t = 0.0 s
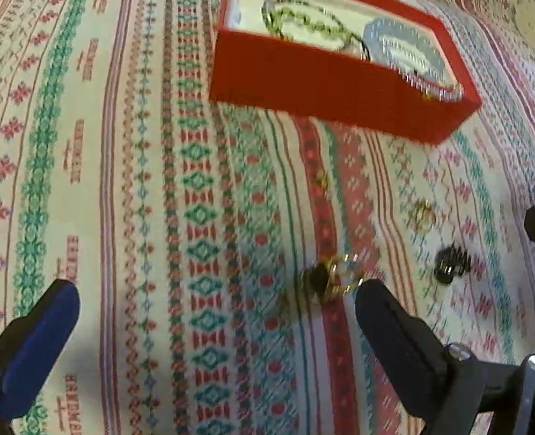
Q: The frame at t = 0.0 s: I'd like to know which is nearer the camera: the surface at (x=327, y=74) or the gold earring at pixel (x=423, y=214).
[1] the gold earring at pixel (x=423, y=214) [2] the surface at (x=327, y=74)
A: [2] the surface at (x=327, y=74)
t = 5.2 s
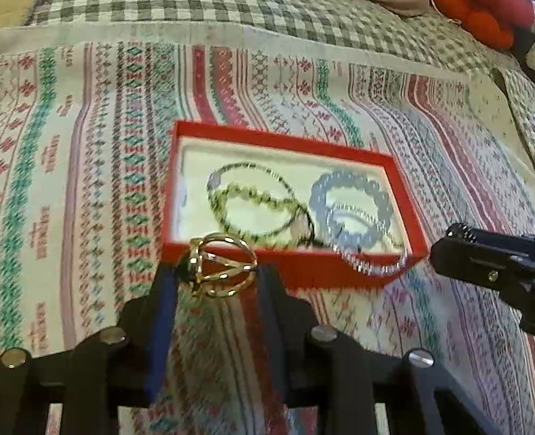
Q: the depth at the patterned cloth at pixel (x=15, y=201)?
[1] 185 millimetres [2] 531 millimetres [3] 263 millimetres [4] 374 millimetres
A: [1] 185 millimetres
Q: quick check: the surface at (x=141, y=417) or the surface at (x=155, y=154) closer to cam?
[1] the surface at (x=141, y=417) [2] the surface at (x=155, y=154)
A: [1] the surface at (x=141, y=417)
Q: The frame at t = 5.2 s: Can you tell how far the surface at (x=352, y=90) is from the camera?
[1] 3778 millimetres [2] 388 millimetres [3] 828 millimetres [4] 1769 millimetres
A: [2] 388 millimetres
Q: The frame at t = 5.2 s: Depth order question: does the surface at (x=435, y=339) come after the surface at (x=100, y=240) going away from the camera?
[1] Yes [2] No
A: [1] Yes
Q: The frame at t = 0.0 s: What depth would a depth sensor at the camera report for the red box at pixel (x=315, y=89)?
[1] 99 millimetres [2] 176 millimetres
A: [2] 176 millimetres
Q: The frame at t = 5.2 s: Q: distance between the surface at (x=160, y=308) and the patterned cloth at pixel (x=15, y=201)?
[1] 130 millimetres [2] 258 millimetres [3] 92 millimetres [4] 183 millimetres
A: [4] 183 millimetres
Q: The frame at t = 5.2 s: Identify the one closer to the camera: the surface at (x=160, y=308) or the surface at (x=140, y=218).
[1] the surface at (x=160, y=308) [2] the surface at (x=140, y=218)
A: [1] the surface at (x=160, y=308)
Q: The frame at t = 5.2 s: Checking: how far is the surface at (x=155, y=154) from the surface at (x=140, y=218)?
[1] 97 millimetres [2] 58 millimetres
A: [2] 58 millimetres
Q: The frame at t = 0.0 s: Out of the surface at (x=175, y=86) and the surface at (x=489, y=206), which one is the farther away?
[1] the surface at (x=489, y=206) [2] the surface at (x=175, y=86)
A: [1] the surface at (x=489, y=206)
